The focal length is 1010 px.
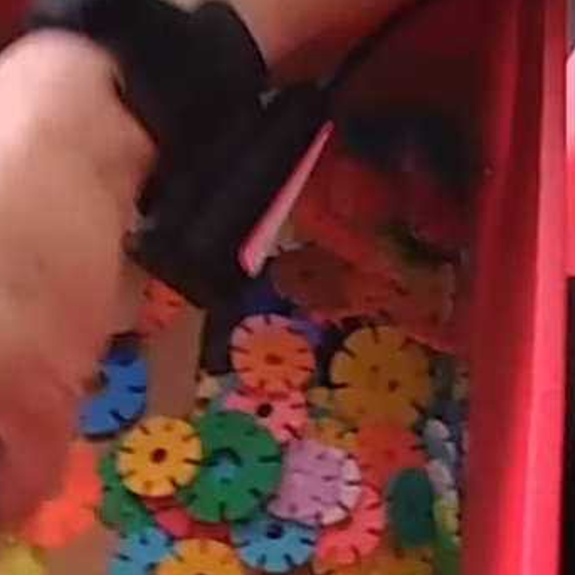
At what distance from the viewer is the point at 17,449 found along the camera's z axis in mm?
259

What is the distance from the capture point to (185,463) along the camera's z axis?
1.266ft

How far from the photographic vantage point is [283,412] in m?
0.394

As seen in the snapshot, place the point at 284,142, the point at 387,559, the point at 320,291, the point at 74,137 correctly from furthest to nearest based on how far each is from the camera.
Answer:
the point at 320,291 > the point at 387,559 > the point at 284,142 > the point at 74,137

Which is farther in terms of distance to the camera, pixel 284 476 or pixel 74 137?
pixel 284 476

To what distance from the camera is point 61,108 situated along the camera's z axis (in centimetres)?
24.5

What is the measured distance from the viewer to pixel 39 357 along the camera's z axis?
24.6 centimetres

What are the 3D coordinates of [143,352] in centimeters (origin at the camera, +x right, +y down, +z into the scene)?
(-5.8, 2.6, 41.5)

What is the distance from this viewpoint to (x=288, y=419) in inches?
15.47

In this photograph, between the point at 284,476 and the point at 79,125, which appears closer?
the point at 79,125

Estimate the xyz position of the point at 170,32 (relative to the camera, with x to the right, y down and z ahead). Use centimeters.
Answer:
(-2.7, -6.0, 24.9)

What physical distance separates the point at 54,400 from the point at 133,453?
0.142 m

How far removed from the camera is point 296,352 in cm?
41.2

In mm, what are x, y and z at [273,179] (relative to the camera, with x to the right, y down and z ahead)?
(-4, -32, 302)

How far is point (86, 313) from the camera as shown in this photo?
250mm

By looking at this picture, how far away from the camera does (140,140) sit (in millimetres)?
250

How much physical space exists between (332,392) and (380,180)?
104 millimetres

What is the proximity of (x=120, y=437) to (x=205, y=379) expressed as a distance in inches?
1.66

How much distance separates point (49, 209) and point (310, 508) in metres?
0.181

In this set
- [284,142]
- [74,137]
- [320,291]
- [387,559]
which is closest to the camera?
[74,137]

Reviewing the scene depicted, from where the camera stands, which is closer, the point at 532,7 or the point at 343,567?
the point at 532,7

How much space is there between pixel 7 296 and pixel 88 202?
29 mm

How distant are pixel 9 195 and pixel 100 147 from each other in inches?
0.92
